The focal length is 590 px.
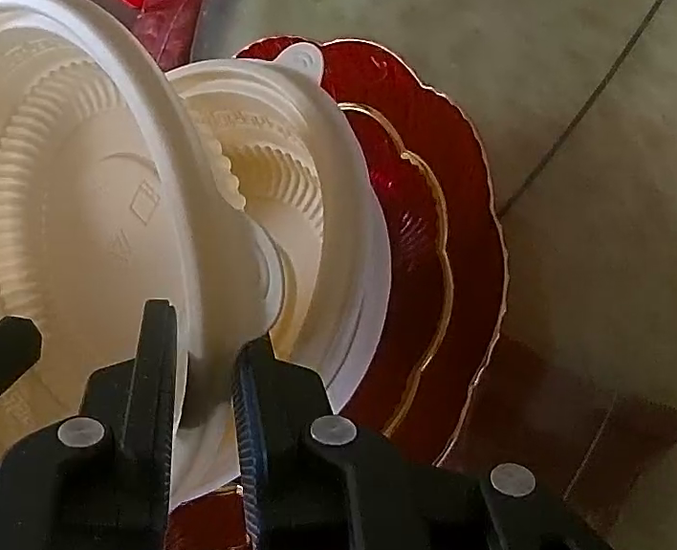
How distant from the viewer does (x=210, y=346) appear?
106 millimetres

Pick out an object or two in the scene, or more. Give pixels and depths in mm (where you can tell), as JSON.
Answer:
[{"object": "red plates", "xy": [441, 224], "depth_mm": 190}, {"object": "cream bowl", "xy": [296, 177]}]

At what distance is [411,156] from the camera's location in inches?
7.92

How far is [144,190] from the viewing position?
15.7 centimetres

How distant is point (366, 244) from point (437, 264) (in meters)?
0.058

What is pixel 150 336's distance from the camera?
0.105 metres

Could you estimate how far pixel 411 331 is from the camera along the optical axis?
18.8cm

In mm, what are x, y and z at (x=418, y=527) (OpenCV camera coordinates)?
(11, 32, 69)

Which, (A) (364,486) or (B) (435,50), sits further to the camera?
(B) (435,50)

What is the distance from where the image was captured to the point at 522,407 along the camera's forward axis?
0.208m

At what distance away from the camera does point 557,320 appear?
0.739 feet

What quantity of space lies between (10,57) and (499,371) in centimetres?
19.7

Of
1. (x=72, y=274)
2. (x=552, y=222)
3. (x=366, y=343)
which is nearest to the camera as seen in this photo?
(x=366, y=343)

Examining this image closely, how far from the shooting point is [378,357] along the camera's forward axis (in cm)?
19.2

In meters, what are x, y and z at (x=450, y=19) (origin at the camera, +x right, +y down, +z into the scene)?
(0.062, -0.126, 0.278)

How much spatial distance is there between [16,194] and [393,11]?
0.218m

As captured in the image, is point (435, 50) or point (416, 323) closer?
point (416, 323)

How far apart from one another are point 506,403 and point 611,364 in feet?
0.146
